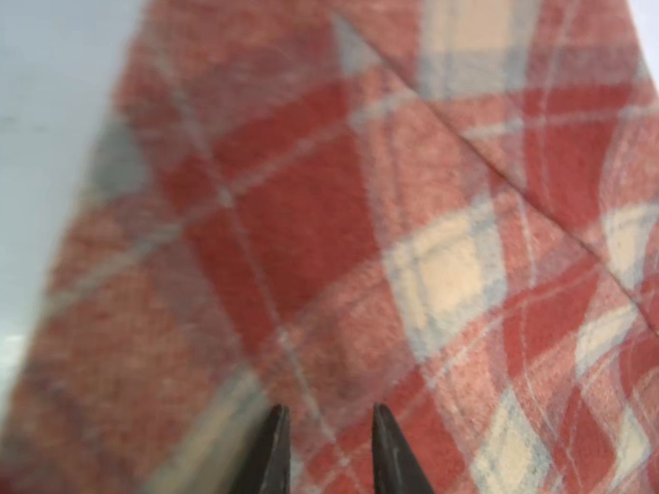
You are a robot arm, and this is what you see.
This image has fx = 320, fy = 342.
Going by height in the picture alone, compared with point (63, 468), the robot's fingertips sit higher.
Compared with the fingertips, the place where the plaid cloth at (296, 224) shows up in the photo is higher.
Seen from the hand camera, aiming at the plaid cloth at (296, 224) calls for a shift up.
